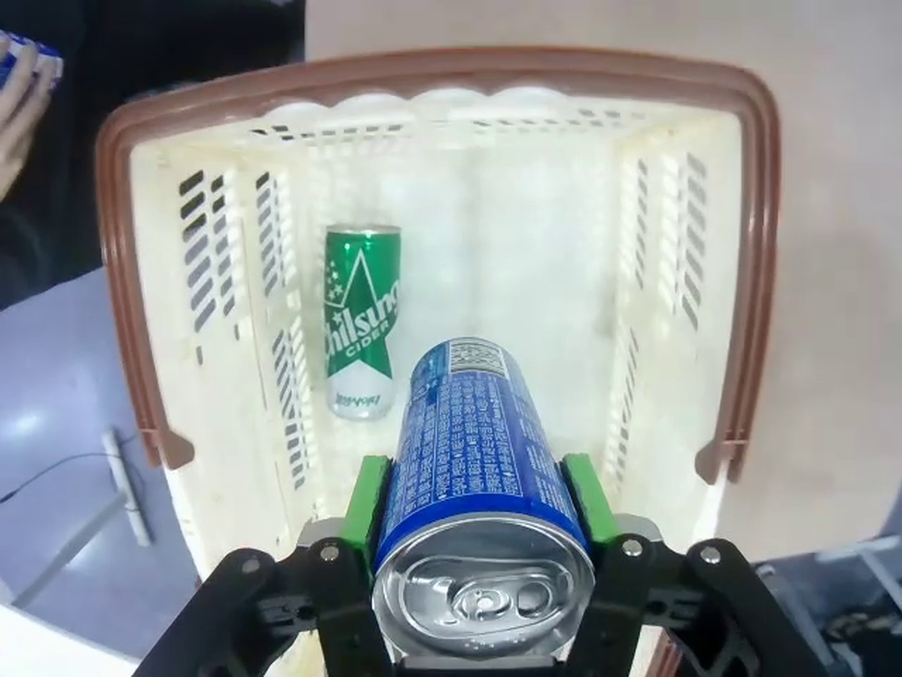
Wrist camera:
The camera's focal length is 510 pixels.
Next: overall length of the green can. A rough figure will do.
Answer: around 13 centimeters
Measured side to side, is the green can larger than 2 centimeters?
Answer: yes
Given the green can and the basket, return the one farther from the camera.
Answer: the green can
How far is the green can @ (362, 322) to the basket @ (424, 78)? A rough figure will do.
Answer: around 21 centimeters
